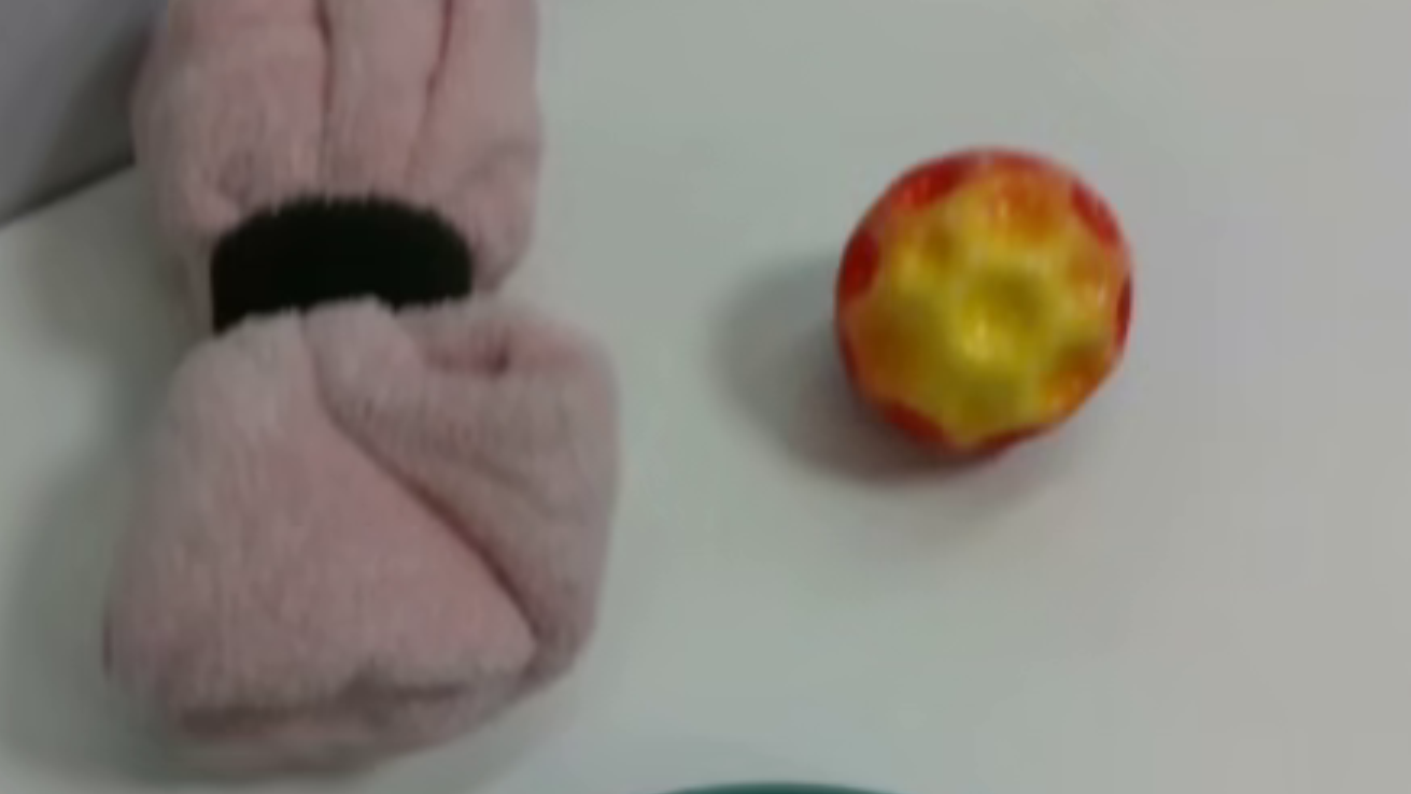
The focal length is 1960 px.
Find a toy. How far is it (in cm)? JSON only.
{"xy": [986, 272], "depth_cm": 42.8}
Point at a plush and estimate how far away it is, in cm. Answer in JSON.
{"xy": [369, 524], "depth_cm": 38.4}
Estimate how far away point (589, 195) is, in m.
0.512
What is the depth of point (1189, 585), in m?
0.460
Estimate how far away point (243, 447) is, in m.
0.388
